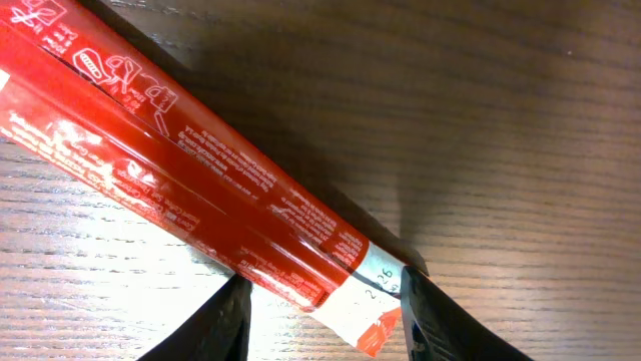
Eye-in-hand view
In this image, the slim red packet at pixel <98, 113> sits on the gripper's left.
